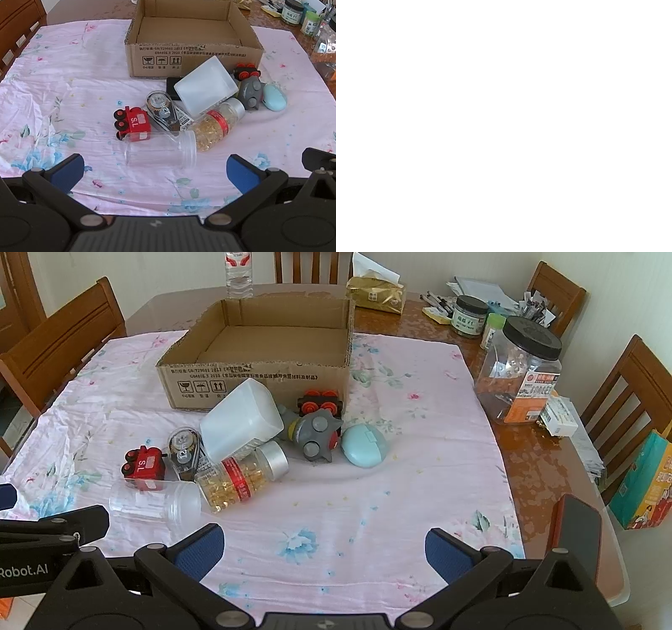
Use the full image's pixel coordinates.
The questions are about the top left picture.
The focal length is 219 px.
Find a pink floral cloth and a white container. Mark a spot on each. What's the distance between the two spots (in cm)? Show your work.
Pink floral cloth: at (56, 98), depth ≈ 37.7 cm
White container: at (205, 86), depth ≈ 32.5 cm
Gap across the image ≈ 26.1 cm
Depth gap = 37.7 − 32.5 = 5.2 cm
Total distance = √(gap across the image² + depth gap²) = √(26.1² + 5.2²) = 26.6 cm
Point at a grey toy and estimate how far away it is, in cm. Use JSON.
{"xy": [252, 92], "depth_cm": 33.6}
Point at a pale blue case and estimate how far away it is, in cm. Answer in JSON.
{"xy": [274, 96], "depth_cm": 35.4}
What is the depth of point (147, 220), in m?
0.059
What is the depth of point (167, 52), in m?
0.367
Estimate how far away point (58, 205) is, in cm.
6.5
